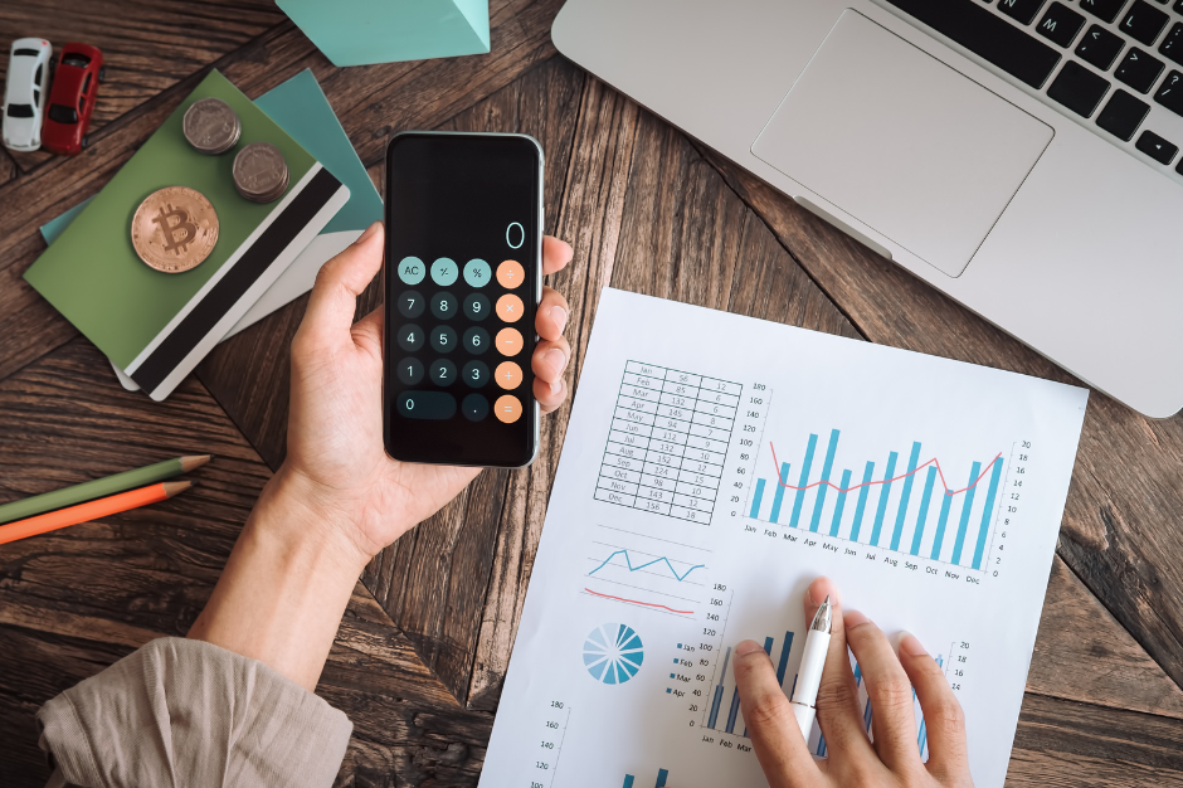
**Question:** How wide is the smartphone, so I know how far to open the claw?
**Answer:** Around 2.4 inches across.

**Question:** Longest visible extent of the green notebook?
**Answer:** It measures roughly 5.1 inches.

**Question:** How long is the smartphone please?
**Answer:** 5.2 inches.

